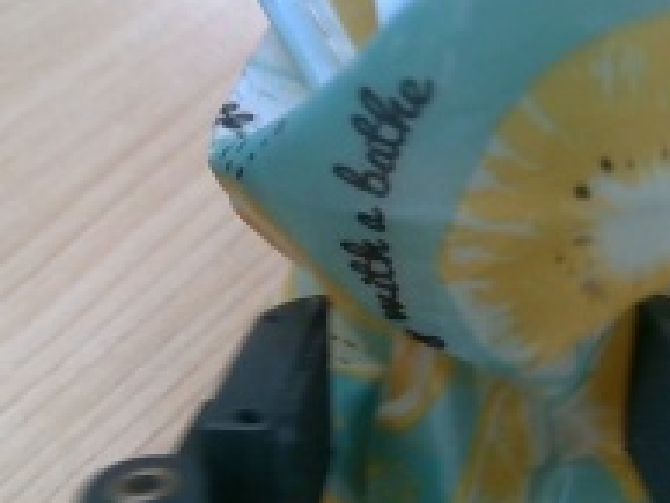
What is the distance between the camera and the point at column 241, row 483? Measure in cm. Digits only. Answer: 7.3
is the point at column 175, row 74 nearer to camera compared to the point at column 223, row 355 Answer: No.
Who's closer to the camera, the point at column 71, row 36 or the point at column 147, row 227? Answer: point at column 147, row 227
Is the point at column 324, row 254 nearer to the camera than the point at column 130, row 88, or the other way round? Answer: point at column 324, row 254
